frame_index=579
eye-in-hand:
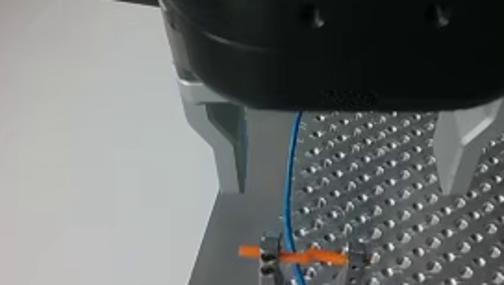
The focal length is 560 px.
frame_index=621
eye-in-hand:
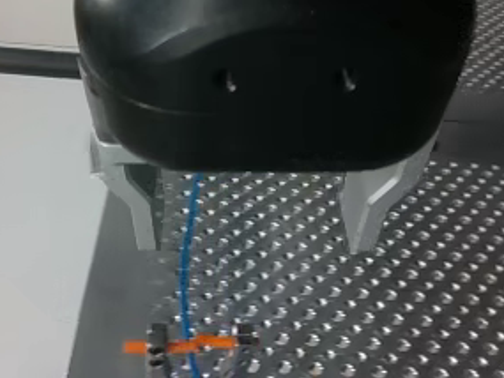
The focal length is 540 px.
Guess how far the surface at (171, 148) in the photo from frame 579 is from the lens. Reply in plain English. 1.294 m.
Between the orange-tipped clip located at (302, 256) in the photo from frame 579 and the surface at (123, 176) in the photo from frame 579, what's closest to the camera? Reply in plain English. The orange-tipped clip located at (302, 256) in the photo from frame 579 is nearer.
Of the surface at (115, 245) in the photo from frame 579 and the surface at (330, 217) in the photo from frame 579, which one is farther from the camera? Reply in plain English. the surface at (115, 245) in the photo from frame 579
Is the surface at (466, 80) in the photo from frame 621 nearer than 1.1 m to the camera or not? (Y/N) Y
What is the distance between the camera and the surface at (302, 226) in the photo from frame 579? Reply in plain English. About 0.378 m.
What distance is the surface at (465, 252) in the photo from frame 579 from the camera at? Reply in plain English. 0.364 m from the camera.
